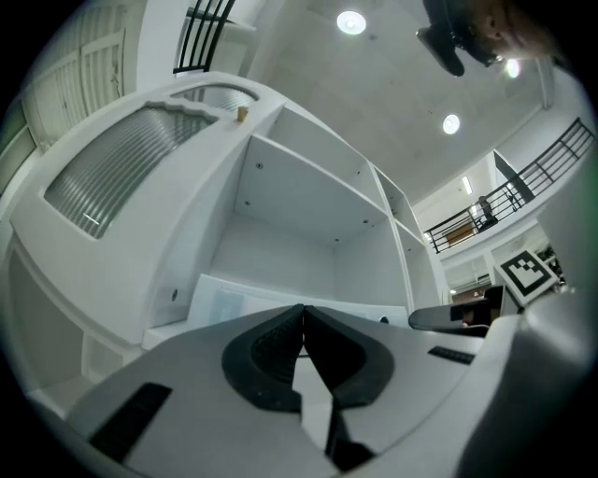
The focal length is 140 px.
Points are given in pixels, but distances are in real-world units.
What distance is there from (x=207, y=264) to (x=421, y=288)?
2.215ft

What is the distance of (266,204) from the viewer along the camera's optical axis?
360 millimetres

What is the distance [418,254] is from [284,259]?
521mm

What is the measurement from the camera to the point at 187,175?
114 mm

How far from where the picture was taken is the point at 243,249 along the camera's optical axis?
357 mm

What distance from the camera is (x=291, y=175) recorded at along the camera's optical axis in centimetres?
28.2

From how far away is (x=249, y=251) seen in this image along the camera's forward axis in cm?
36.2

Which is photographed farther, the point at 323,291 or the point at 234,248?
the point at 323,291

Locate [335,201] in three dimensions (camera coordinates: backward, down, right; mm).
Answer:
(-329, -88, 86)

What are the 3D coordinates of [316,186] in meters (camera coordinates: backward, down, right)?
(-0.299, -0.113, 0.035)

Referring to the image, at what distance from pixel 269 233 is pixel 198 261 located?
23.9cm

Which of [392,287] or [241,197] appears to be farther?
[241,197]

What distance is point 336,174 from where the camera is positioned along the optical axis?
0.572m

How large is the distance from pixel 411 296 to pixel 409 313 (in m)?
0.044

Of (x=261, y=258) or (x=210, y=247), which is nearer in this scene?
(x=210, y=247)

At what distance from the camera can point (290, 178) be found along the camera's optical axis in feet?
0.947

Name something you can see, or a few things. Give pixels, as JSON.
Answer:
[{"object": "grey ceiling", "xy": [401, 84]}]
